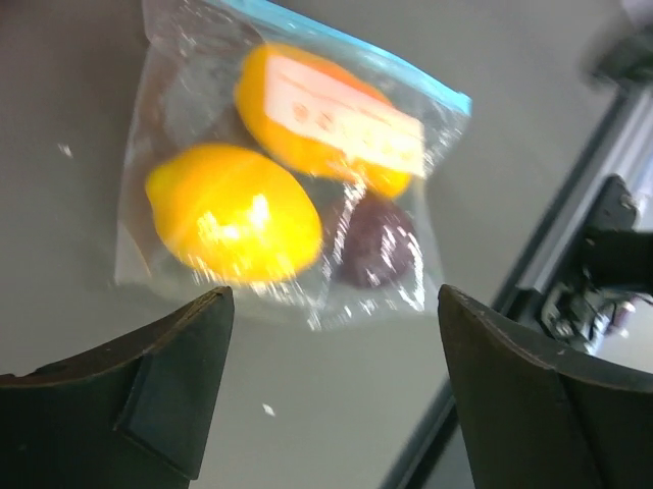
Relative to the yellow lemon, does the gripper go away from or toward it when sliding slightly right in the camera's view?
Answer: away from
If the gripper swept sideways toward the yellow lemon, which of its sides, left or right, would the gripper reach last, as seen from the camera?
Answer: left
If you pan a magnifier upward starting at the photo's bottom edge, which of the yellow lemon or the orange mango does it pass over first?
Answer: the yellow lemon
